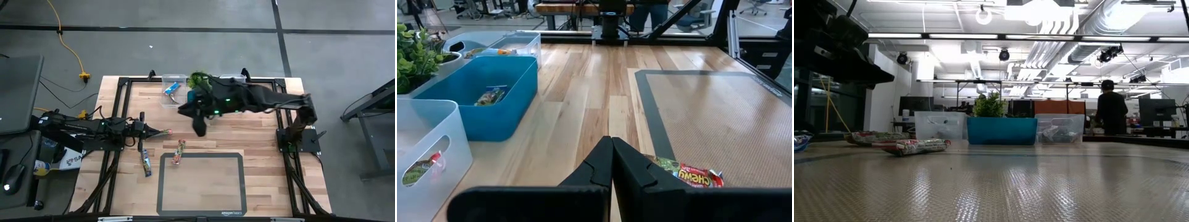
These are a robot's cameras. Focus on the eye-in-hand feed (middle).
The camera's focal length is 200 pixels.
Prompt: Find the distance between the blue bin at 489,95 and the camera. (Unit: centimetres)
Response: 38.5 cm.

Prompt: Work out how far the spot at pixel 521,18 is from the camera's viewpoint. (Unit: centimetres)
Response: 383.5 cm.

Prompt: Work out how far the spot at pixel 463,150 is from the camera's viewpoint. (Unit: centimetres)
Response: 24.5 cm.

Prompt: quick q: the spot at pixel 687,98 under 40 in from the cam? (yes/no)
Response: Yes.

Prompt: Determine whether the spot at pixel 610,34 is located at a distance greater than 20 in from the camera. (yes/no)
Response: Yes.

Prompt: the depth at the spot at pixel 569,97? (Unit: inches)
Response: 16.2 in.

